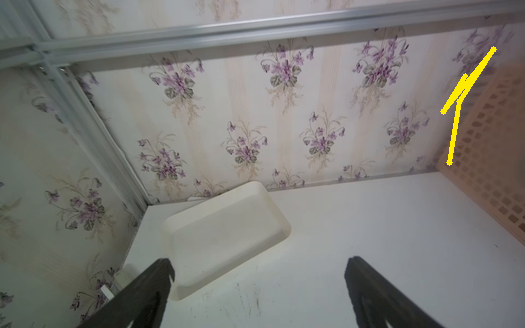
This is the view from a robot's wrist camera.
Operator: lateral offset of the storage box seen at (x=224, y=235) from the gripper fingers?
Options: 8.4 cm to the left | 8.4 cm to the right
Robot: 8.4 cm to the left
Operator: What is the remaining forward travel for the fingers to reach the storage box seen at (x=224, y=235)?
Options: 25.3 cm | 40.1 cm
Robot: 25.3 cm
